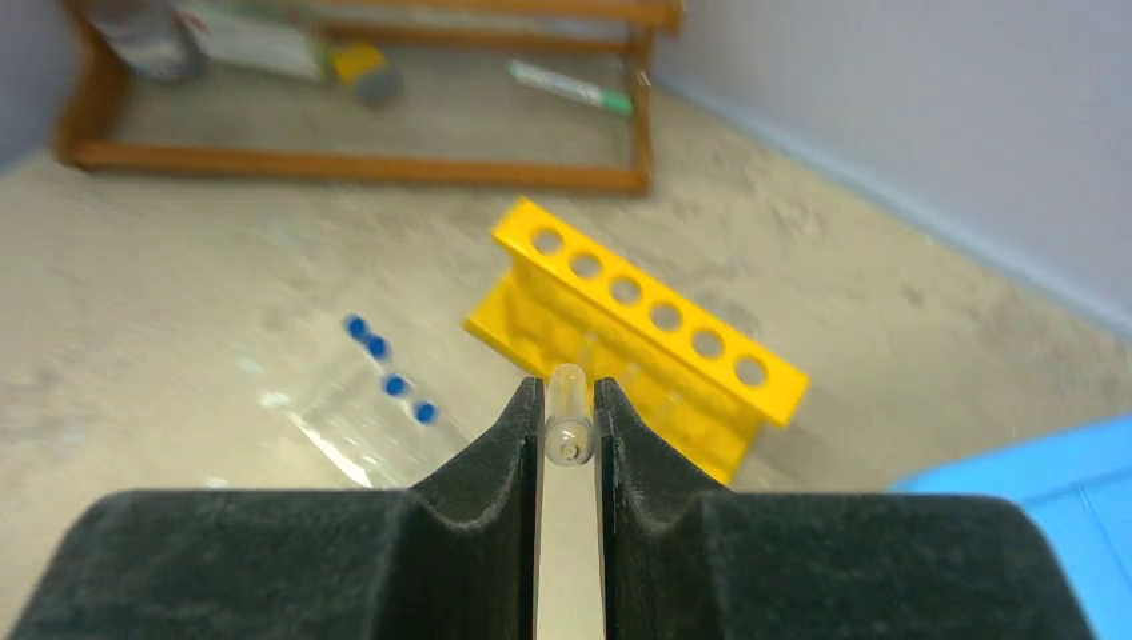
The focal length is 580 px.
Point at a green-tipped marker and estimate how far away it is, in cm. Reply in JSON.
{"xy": [531, 76], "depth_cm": 54.1}
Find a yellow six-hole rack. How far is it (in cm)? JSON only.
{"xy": [701, 359], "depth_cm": 36.6}
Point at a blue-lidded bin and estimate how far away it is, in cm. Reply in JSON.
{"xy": [1063, 474], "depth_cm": 24.6}
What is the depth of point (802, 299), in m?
0.497
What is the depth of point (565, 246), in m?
0.394
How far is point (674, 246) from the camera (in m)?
0.510
